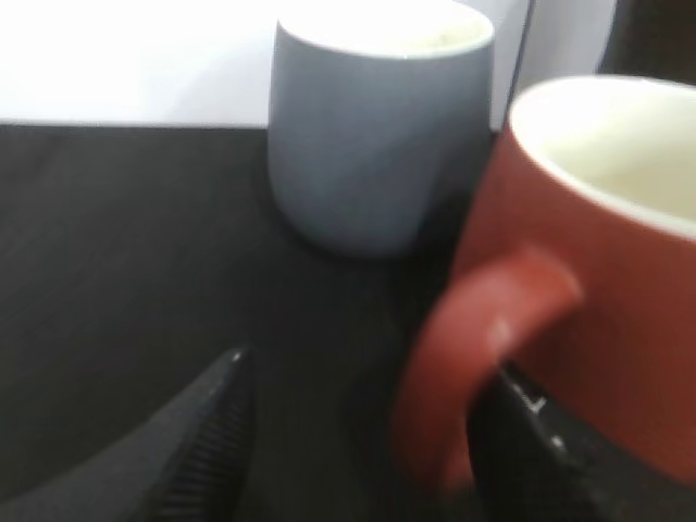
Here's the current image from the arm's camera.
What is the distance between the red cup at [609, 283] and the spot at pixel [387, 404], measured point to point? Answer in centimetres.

8.0 cm

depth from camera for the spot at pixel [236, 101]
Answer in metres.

0.304 m

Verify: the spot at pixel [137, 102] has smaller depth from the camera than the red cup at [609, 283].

no

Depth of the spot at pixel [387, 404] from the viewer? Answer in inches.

6.1 in

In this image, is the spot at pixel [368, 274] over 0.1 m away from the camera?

yes

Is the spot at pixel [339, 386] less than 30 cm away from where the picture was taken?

yes

